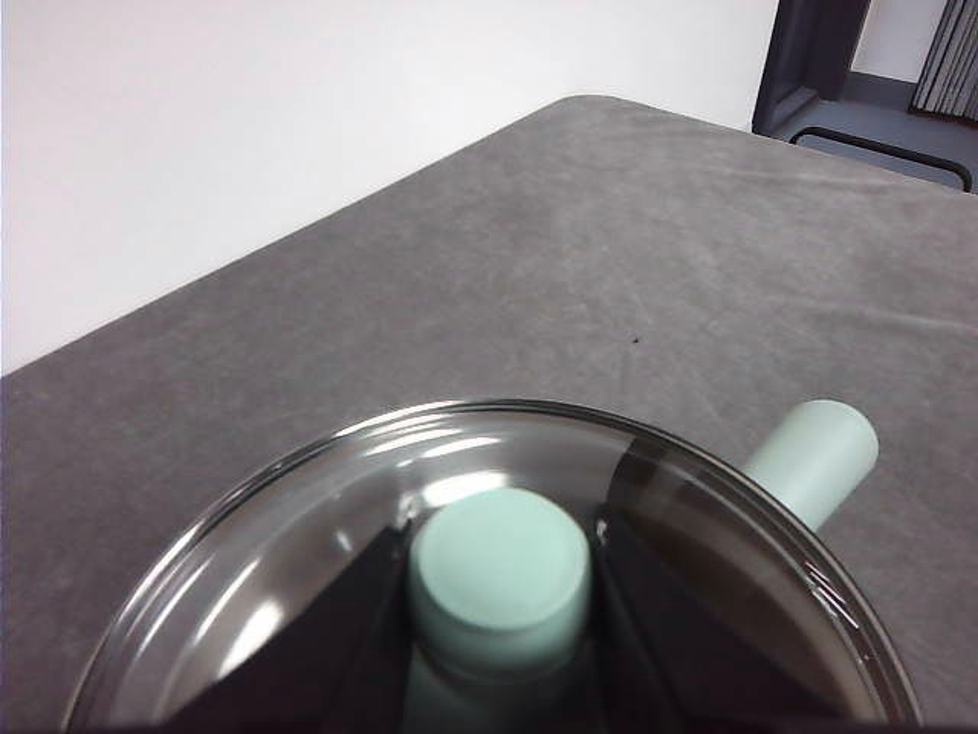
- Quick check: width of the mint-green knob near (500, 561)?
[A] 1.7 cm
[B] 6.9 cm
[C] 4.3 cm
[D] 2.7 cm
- D
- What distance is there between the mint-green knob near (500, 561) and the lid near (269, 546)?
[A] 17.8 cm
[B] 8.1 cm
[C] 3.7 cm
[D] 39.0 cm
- B
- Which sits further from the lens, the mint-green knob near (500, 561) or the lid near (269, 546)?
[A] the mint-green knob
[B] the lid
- B
